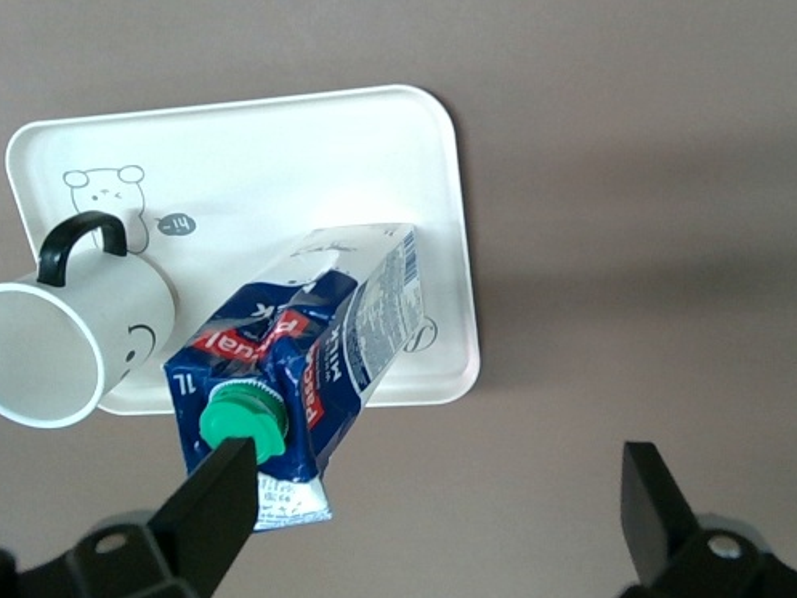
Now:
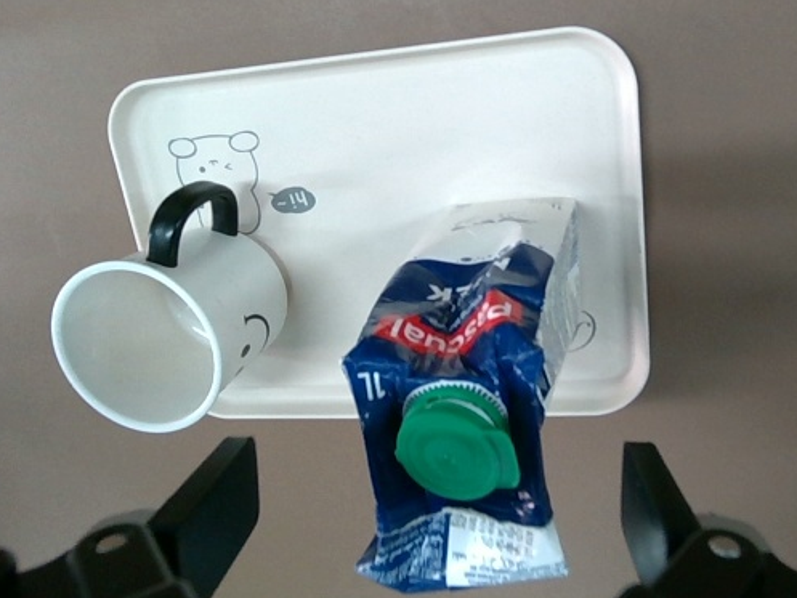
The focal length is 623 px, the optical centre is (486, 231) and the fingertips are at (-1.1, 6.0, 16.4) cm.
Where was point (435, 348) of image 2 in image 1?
[242, 355]
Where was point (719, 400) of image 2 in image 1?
[543, 389]
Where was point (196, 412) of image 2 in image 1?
[84, 410]
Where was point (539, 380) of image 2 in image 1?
[314, 377]
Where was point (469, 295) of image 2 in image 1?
[279, 313]
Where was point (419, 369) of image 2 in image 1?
[220, 371]
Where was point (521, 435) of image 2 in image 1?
[291, 417]
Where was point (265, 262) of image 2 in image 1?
[152, 278]
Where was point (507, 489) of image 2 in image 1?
[279, 456]
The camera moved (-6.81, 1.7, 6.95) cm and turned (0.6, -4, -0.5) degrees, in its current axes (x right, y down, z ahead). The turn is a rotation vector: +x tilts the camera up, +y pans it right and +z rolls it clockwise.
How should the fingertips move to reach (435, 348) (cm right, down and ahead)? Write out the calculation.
Match in image 1: (242, 355)
Lens distortion: small
Corrected for the turn = (242, 355) rotated by (-0.6, 4, 0.5) degrees = (289, 357)
Shift in x = 289 - 435 = -146 px
Pixels from centre = 289 - 486 = -197 px
Depth = (focal length * move right - pixels from centre * move ahead) / shift = (623 * (-6.81) - (-197) * 6.95) / (-146) = (-4242.63 - (-1369.15)) / (-146) = -2873.48 / (-146) = 19.7 cm
Right of the camera = (x - centre x) * depth / focal length = (435 - 486) * 19.7 / 623 = -1.6 cm
Down from the camera = (y - centre y) * depth / focal length = (348 - 231) * 19.7 / 623 = 3.7 cm
From the fingertips = (right, down, depth) - fingertips = (-1.6, 3.7, 19.7) - (-1.1, 6.0, 16.4) = (-0.5, -2.3, 3.3) cm
If I closed now, would that point be between the fingertips? no
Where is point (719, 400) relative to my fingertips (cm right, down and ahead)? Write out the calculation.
Match in image 1: (543, 389)
Lens distortion: small
Corrected for the turn = (543, 389) rotated by (-0.6, 4, 0.5) degrees = (586, 398)
Shift in x = 586 - 719 = -133 px
Pixels from centre = 586 - 486 = 100 px
Depth = (focal length * move right - pixels from centre * move ahead) / shift = (623 * (-6.81) - 100 * 6.95) / (-133) = (-4242.63 - 695) / (-133) = -4937.63 / (-133) = 37.1 cm
Right of the camera = (x - centre x) * depth / focal length = (719 - 486) * 37.1 / 623 = 13.9 cm
Down from the camera = (y - centre y) * depth / focal length = (400 - 231) * 37.1 / 623 = 10.1 cm
From the fingertips = (right, down, depth) - fingertips = (13.9, 10.1, 37.1) - (-1.1, 6.0, 16.4) = (15.0, 4.1, 20.7) cm
If I closed now, would that point be between the fingertips? no
